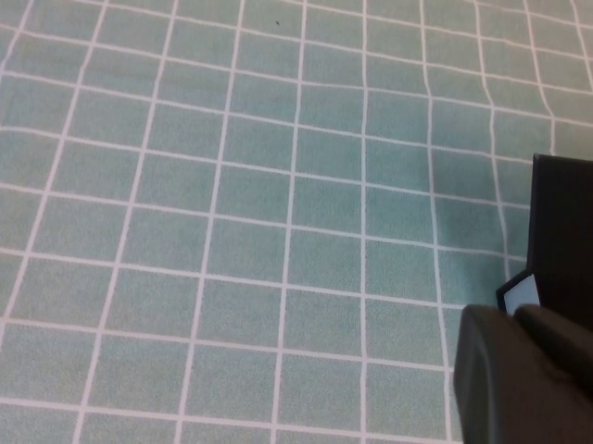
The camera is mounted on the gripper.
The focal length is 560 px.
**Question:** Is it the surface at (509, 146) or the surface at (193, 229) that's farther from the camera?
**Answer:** surface at (509, 146)

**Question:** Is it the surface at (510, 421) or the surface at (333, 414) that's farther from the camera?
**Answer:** surface at (333, 414)

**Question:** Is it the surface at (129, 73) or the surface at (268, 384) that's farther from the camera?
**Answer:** surface at (129, 73)

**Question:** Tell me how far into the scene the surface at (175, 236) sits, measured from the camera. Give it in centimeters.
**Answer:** 32.9

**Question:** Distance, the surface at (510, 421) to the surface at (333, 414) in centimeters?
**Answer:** 24.0

